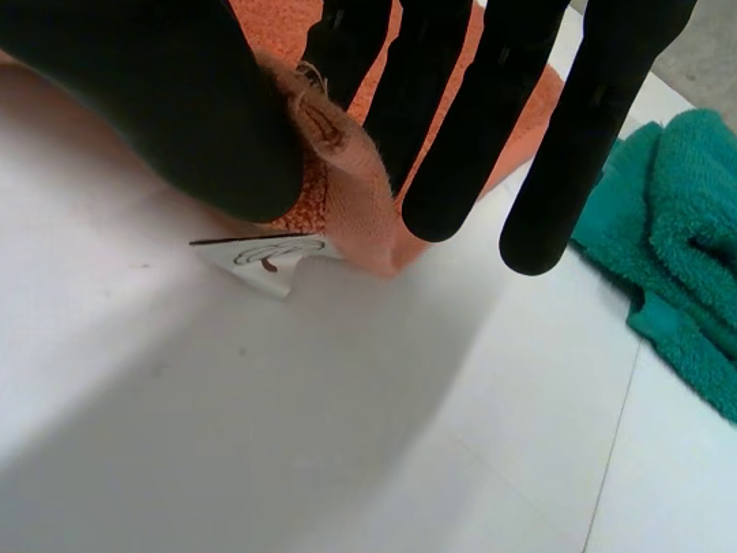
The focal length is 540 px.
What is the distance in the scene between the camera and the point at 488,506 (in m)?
0.164

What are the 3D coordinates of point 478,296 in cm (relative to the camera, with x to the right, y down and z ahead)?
(4.3, 0.8, 21.0)

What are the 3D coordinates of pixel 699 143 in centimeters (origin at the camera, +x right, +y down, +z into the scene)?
(17.4, -7.0, 27.8)

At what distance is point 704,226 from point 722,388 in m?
0.074

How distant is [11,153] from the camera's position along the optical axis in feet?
0.519

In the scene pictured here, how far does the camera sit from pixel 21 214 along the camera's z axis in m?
0.150

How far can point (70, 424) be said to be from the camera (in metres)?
0.130

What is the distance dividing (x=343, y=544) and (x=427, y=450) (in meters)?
0.039

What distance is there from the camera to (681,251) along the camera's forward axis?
224 mm

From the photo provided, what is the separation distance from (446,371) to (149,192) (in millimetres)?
115

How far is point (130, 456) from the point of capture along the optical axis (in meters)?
0.132

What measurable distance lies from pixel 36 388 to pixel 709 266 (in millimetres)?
245

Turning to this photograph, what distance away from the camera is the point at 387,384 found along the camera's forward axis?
173mm

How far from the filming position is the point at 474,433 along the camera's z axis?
0.177m

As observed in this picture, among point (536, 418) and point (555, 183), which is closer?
point (555, 183)

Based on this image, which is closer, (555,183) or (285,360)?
(555,183)

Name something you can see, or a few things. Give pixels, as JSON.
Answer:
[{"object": "small white label", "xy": [266, 258]}]

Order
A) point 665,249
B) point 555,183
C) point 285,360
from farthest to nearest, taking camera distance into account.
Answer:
point 665,249
point 285,360
point 555,183
